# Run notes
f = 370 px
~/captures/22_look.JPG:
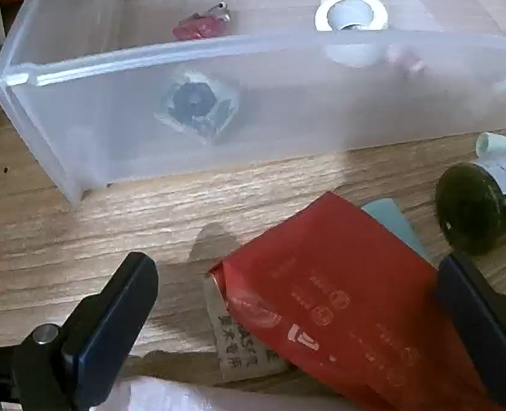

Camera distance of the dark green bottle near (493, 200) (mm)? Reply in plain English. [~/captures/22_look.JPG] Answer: That's 122 millimetres.
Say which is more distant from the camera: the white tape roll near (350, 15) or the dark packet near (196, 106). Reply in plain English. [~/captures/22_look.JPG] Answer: The white tape roll is the more distant one.
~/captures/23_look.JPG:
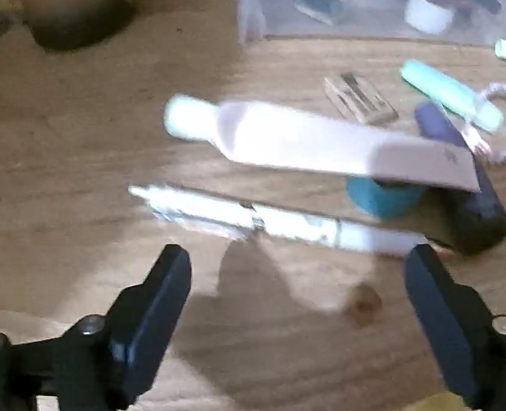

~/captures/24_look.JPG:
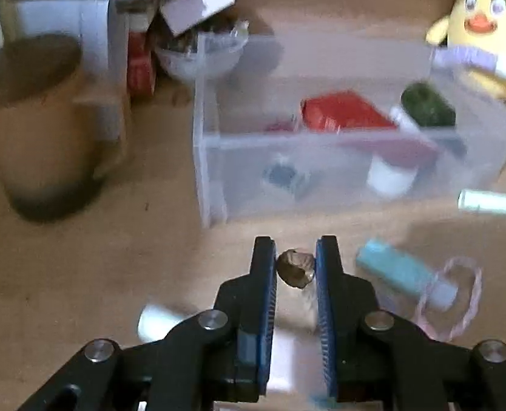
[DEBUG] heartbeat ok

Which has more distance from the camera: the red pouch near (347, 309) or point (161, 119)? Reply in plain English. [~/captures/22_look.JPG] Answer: Probably point (161, 119).
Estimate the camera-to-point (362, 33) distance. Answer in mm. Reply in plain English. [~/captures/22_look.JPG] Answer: Roughly 107 millimetres.
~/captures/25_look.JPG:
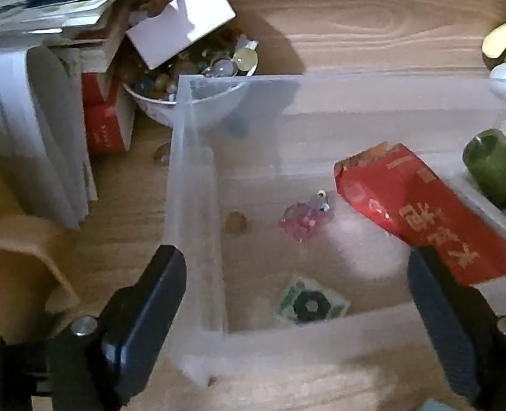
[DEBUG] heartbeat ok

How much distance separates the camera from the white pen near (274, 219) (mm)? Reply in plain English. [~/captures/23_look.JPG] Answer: It's 154 millimetres away.
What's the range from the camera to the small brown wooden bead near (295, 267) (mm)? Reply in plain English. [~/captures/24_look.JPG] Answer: The camera is 130 millimetres from the small brown wooden bead near (295, 267).
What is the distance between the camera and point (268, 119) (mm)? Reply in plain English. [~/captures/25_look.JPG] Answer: It's about 246 millimetres away.
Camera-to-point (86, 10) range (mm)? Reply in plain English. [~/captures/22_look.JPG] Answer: Maybe 168 millimetres.
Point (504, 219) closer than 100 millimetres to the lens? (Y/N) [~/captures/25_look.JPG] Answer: N.
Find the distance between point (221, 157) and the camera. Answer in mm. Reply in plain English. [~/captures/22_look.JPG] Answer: About 161 millimetres.
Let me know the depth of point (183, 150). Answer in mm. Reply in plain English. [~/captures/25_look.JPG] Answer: Estimated at 180 millimetres.
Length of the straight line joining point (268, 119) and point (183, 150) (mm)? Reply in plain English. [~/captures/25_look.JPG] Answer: About 86 millimetres.
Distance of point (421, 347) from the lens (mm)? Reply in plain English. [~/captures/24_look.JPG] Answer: Somewhere near 65 millimetres.
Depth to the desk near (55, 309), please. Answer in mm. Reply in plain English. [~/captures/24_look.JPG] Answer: Somewhere near 214 millimetres.
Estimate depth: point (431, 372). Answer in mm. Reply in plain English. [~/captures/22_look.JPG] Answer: 90 millimetres from the camera.
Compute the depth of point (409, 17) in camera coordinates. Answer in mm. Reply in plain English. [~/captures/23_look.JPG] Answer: 225 millimetres.
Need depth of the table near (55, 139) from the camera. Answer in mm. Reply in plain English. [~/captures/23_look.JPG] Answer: Approximately 190 millimetres.
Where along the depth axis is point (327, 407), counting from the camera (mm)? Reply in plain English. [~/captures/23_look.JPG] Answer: Roughly 123 millimetres.
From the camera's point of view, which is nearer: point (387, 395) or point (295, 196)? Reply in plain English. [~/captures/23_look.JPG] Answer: It looks like point (387, 395) is nearer.
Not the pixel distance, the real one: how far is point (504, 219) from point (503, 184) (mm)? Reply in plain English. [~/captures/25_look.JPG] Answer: That's roughly 27 millimetres.
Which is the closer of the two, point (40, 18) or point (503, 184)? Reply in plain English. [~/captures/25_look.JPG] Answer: That would be point (40, 18).
